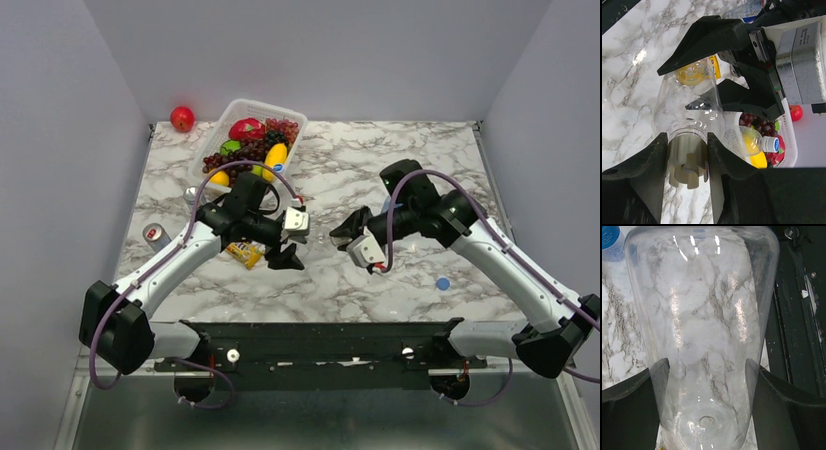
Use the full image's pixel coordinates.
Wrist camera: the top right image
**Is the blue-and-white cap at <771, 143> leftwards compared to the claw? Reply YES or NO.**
NO

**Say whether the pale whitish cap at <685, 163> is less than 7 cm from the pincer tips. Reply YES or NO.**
YES

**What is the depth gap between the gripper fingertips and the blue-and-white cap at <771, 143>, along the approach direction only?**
~9.9 cm

